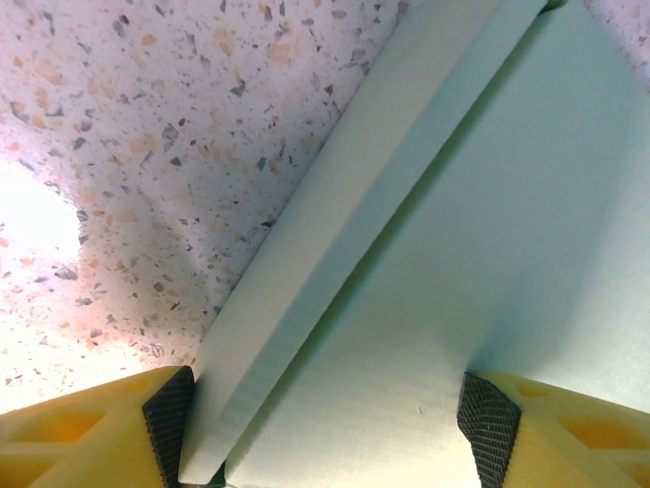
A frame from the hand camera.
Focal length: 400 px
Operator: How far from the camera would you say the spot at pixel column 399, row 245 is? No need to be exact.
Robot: Looks like 0.07 meters.
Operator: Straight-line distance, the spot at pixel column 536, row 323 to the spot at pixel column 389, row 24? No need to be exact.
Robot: roughly 0.08 meters
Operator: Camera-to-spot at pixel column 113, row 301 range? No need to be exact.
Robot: The spot at pixel column 113, row 301 sits about 0.10 meters away.
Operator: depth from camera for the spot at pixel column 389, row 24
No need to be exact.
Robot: Roughly 0.09 meters from the viewpoint.
